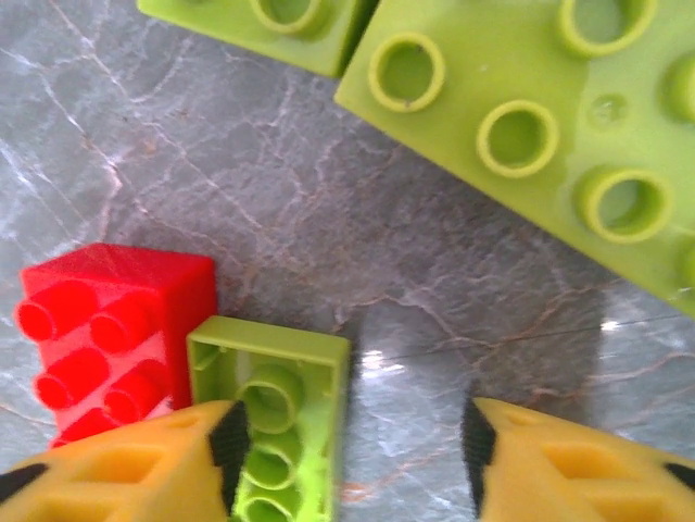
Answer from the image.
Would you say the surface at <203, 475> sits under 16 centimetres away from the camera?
Yes
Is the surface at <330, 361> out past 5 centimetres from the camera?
Yes
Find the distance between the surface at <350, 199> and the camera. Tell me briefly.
Estimated at 8.3 centimetres.
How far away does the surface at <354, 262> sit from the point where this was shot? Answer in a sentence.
It's roughly 8.7 centimetres from the lens.
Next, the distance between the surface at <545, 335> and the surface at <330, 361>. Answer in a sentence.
That's roughly 4.3 centimetres.
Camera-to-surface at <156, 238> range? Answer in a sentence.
That's 9.6 centimetres.
